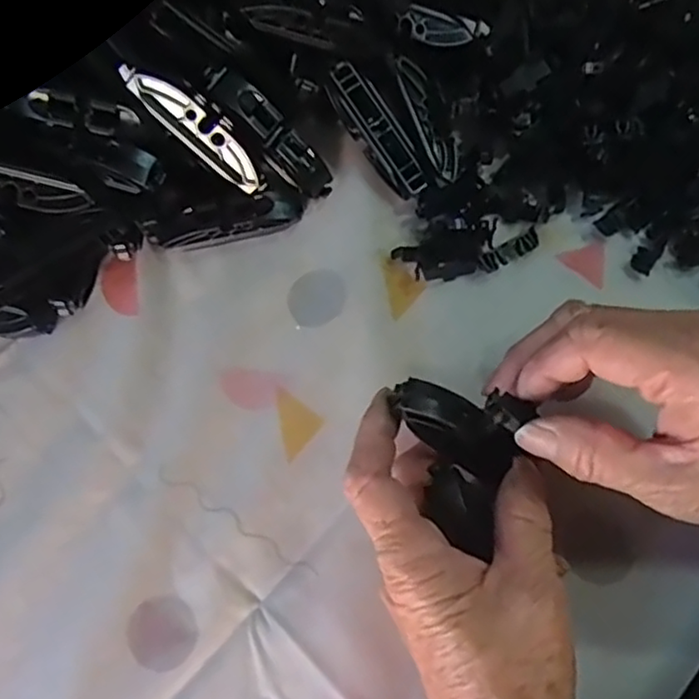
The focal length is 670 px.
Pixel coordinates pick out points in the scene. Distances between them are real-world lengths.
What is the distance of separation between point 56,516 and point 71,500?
0.40 inches

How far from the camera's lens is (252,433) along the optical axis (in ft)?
1.064

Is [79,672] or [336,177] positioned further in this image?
[336,177]

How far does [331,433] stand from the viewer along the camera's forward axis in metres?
0.321

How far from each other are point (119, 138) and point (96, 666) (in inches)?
9.54

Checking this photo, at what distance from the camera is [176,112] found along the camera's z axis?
0.313 metres

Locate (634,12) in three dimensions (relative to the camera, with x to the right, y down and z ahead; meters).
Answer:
(0.150, -0.177, 0.351)

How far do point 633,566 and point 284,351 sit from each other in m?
0.193

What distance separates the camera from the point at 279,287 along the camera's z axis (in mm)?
345

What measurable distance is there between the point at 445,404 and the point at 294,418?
0.084m

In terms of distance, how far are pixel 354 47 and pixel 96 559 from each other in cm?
28.3

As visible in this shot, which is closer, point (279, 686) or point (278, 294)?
point (279, 686)

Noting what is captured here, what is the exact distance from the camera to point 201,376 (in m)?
0.335

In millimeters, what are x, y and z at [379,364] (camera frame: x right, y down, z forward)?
(15, 7, 330)

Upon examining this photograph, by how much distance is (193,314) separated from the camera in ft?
1.131

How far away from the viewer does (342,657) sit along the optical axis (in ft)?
0.961

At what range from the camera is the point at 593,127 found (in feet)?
1.117

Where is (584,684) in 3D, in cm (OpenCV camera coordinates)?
(10.4, 14.8, 29.4)

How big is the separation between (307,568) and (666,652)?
0.164 m

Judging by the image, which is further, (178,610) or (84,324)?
(84,324)

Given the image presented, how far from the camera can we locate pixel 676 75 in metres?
0.339
